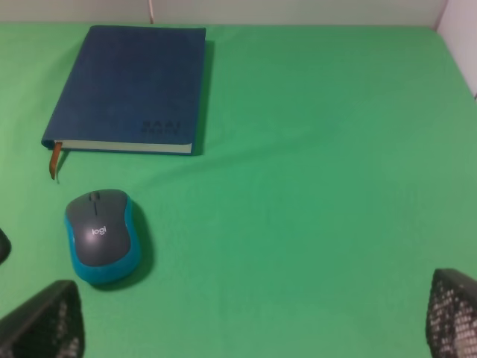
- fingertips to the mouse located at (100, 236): 27.9 cm
